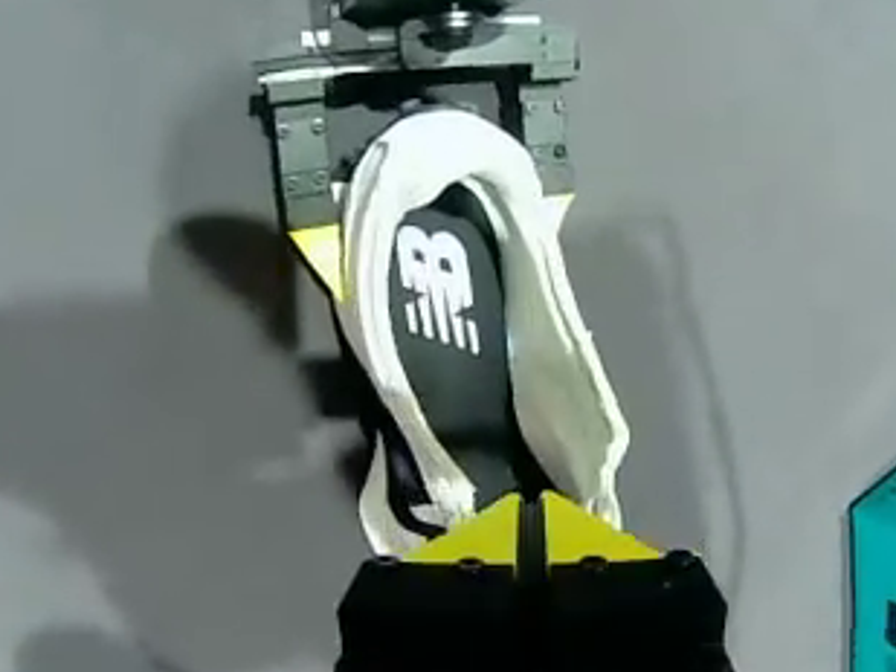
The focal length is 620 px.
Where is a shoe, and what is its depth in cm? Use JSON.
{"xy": [465, 331], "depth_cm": 26.2}
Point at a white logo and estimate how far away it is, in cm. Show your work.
Position in the image: (433, 262)
Edges: (429, 235), (445, 344)
Apparent size = √((445 - 429)² + (344 - 235)²) = 110 px
True size ≈ 4.7 cm
Depth = focal length × true size / apparent size = 620 × 4.7 / 110 = 26.5 cm
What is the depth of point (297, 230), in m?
0.229
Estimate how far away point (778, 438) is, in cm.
37.8
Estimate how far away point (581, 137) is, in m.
0.321
